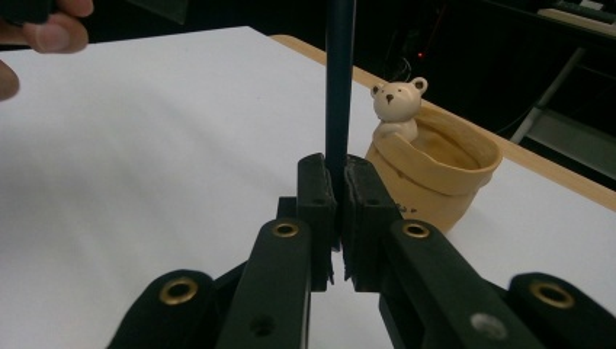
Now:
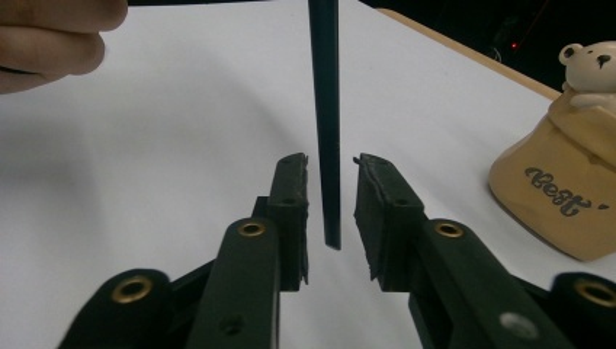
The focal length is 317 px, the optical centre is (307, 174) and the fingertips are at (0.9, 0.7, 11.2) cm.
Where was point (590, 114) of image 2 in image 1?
[392, 139]
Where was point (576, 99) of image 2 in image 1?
[382, 127]
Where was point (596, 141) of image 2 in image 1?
[398, 160]
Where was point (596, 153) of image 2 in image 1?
[399, 169]
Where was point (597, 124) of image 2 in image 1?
[397, 147]
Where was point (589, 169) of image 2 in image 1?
[400, 182]
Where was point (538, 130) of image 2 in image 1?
[369, 151]
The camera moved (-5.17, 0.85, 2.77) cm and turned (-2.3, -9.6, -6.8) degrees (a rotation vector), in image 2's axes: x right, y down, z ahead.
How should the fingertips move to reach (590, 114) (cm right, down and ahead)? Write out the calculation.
Match in image 1: (392, 139)
Lens distortion: small
Without the rotation = (392, 139) rotated by (2.3, 9.6, 6.8) degrees = (457, 138)
Shift in x = 457 − 590 = -133 px
Pixels from centre = 457 − 307 = 150 px
Depth = (focal length × move right − pixels from centre × move ahead) ÷ shift = (317 × (-5.17) − 150 × 2.77) ÷ (-133) = (-1638.89 − 415.5) ÷ (-133) = -2054.39 ÷ (-133) = 15.4 cm
Right of the camera ≈ 13.9 cm
Down from the camera ≈ -3.0 cm
Offset = (right, down, depth) − fingertips = (13.9, -3.0, 15.4) − (0.9, 0.7, 11.2) = (13.0, -3.7, 4.2) cm
Between the fingers? no
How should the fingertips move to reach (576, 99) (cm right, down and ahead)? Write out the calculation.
Match in image 1: (382, 127)
Lens distortion: small
Without the rotation = (382, 127) rotated by (2.3, 9.6, 6.8) degrees = (448, 124)
Shift in x = 448 − 576 = -128 px
Pixels from centre = 448 − 307 = 141 px
Depth = (focal length × move right − pixels from centre × move ahead) ÷ shift = (317 × (-5.17) − 141 × 2.77) ÷ (-128) = (-1638.89 − 390.57) ÷ (-128) = -2029.46 ÷ (-128) = 15.9 cm
Right of the camera = (x − centre x) × depth ÷ focal length = (576 − 307) × 15.9 ÷ 317 = 13.5 cm
Down from the camera = (y − centre y) × depth ÷ focal length = (99 − 174) × 15.9 ÷ 317 = -3.8 cm
Offset = (right, down, depth) − fingertips = (13.5, -3.8, 15.9) − (0.9, 0.7, 11.2) = (12.6, -4.5, 4.7) cm
Between the fingers? no
